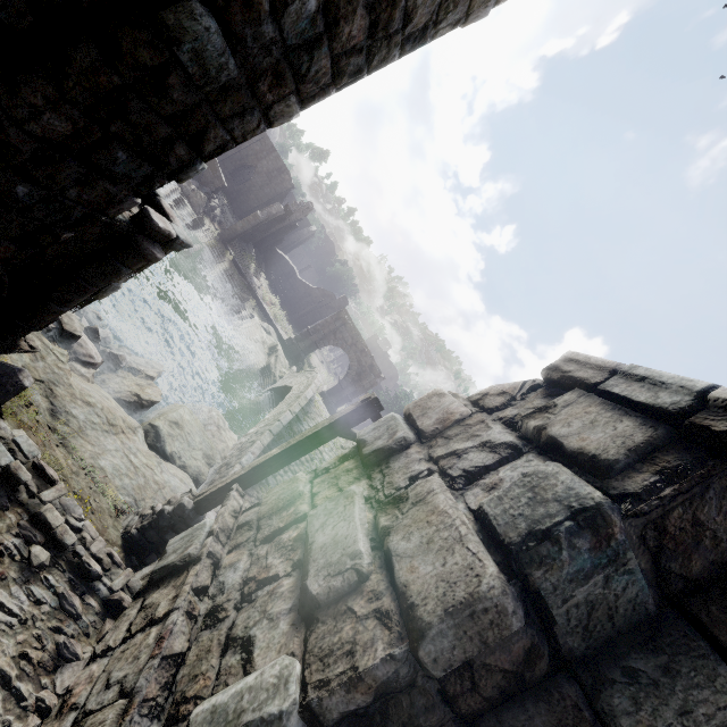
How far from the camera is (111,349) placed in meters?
10.1

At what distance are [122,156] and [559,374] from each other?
156 inches

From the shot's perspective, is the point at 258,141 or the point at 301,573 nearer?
the point at 301,573

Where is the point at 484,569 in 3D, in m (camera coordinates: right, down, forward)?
(0.63, 1.07, 1.88)

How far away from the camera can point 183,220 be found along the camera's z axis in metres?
26.2

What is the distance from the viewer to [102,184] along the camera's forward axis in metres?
3.08

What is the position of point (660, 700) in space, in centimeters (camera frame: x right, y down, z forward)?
(139, 158, 170)

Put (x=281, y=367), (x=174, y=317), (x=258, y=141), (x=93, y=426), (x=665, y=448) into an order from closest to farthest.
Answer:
(x=665, y=448), (x=93, y=426), (x=174, y=317), (x=281, y=367), (x=258, y=141)

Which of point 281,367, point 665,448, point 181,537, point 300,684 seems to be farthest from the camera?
point 281,367

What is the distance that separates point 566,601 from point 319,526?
1.79 m

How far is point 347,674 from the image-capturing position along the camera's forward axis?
5.94ft

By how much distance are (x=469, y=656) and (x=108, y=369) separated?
36.4 ft

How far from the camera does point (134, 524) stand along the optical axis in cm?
596

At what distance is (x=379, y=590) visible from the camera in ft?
7.11

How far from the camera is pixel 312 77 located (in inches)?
125

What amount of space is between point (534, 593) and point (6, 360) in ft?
26.1

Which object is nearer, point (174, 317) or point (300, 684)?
point (300, 684)

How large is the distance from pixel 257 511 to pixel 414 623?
2593 millimetres

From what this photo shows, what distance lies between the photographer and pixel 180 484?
28.8 ft

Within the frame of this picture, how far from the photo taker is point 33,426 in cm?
518

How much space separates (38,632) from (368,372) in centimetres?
3047

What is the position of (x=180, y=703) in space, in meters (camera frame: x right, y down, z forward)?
(-1.10, 2.04, 2.18)
